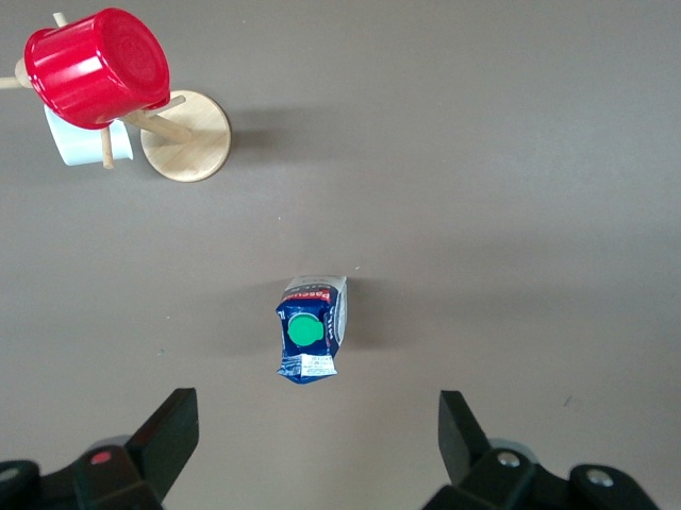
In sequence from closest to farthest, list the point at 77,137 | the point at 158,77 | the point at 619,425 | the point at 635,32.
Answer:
the point at 158,77 < the point at 77,137 < the point at 635,32 < the point at 619,425

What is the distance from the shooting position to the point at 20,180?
59.6cm

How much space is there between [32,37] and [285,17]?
346 millimetres

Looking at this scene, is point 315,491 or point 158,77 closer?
point 158,77

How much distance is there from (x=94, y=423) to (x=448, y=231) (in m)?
0.626

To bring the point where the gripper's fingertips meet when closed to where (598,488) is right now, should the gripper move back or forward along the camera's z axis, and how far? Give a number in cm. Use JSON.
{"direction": "back", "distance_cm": 7.1}

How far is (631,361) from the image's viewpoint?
2.021 ft

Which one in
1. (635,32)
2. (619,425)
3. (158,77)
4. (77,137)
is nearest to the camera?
(158,77)

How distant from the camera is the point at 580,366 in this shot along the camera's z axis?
24.35 inches

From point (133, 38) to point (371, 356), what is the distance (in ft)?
1.603

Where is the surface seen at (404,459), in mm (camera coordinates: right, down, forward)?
(96, 315, 645)

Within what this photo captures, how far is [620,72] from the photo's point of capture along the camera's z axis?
22.10 inches

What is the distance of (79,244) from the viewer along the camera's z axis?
0.608m

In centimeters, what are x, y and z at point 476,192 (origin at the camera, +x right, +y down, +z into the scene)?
(18.8, -9.5, 58.7)

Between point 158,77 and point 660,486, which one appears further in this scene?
point 660,486

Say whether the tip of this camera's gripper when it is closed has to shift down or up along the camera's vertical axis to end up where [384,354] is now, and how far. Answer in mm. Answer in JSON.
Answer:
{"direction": "down", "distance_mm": 81}

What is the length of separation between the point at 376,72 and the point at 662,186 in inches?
17.16

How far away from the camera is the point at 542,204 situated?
0.587 m

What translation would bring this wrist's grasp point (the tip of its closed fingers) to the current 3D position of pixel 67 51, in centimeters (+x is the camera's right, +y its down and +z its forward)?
(-18.1, -20.7, 11.9)

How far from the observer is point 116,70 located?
0.287 metres

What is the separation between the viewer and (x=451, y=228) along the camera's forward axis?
1.950 feet

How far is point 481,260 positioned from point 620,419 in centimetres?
33.4

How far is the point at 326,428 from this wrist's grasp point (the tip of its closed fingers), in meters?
0.518

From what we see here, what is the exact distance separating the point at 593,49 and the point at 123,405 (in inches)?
33.97

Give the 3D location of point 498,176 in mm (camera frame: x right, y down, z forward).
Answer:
(219, -117, 583)

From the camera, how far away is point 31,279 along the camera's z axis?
2.023 ft

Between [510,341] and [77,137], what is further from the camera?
[510,341]
